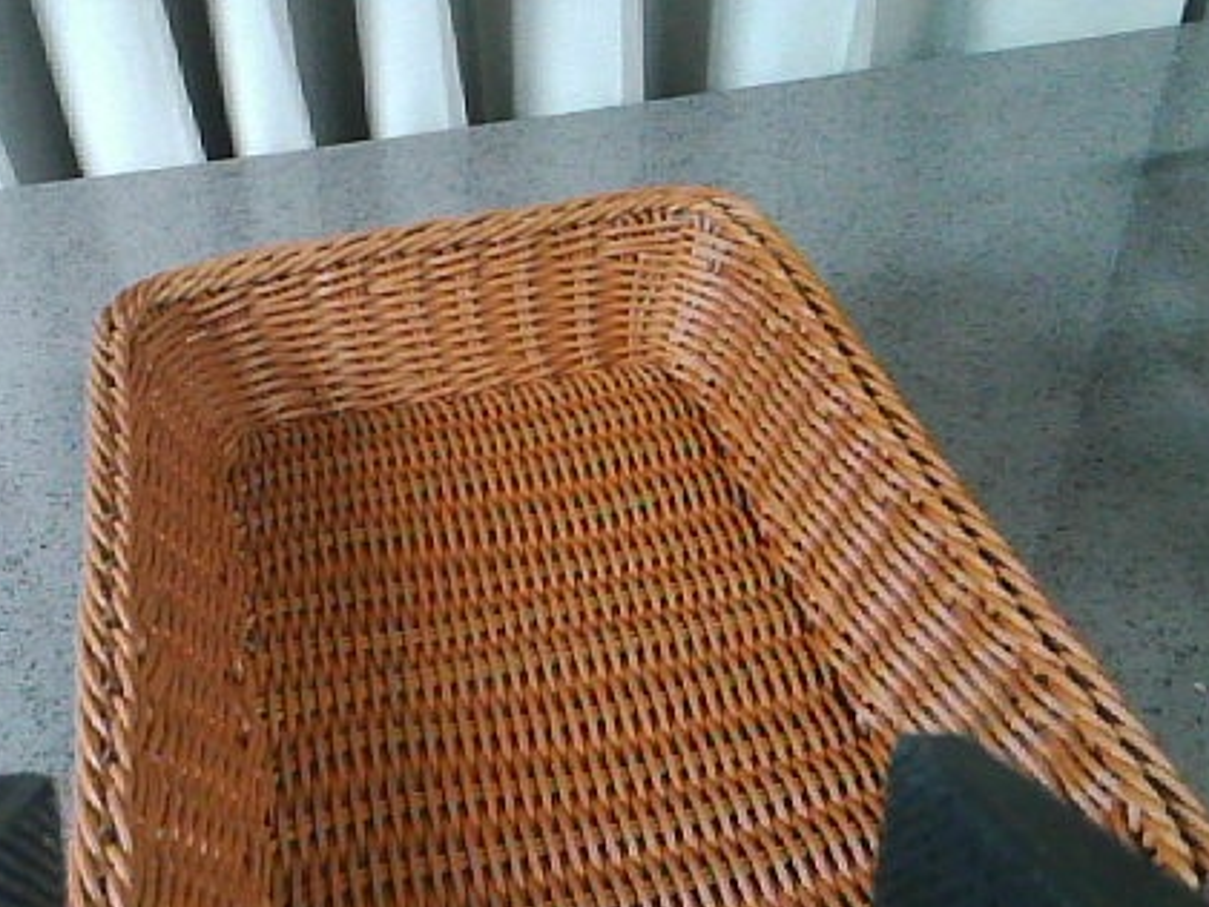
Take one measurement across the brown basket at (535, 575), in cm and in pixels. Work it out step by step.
True span ≈ 24.0 cm
Edge pixels: (82, 784), (1020, 568)
Span in pixels = √((1020 − 82)² + (784 − 568)²) = 963 px
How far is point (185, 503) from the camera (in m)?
0.452
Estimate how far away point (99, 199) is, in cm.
68.9
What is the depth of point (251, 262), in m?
0.505
